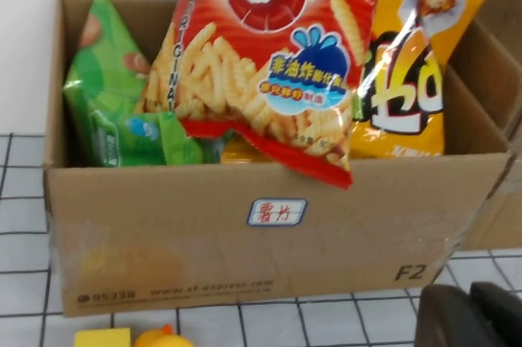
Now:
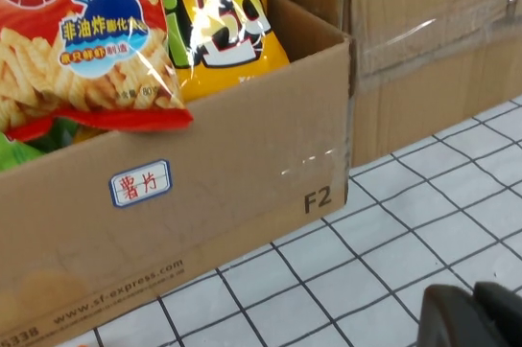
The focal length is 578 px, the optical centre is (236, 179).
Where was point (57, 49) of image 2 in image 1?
[260, 76]
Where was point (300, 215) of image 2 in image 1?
[389, 280]
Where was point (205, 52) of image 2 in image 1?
[376, 112]
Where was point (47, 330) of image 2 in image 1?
[142, 296]
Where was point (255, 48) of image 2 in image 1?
[421, 124]
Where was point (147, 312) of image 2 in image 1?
[225, 313]
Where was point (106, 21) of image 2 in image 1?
[315, 70]
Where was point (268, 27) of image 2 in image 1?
[439, 107]
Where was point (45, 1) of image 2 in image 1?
[267, 29]
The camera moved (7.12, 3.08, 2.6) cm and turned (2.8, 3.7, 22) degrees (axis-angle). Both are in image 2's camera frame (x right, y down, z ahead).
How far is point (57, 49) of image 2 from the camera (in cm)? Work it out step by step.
Same point in image 1: (260, 76)
Lens distortion: small
Corrected for the turn = (260, 76) rotated by (-2.8, -3.7, -22) degrees = (189, 110)
Shift in x = 189 - 57 = 132 px
Pixels from centre = 189 - 236 = -47 px
Depth = (focal length * move right - pixels from centre * move ahead) / shift = (578 * 7.12 - (-47) * 2.6) / 132 = (4115.36 - (-122.2)) / 132 = 4237.56 / 132 = 32.1 cm
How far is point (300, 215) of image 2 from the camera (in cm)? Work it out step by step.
Same point in image 1: (389, 280)
Lens distortion: small
Corrected for the turn = (389, 280) rotated by (-2.8, -3.7, -22) degrees = (383, 249)
Shift in x = 383 - 300 = 83 px
Pixels from centre = 383 - 236 = 147 px
Depth = (focal length * move right - pixels from centre * move ahead) / shift = (578 * 7.12 - 147 * 2.6) / 83 = (4115.36 - 382.2) / 83 = 3733.16 / 83 = 45.0 cm
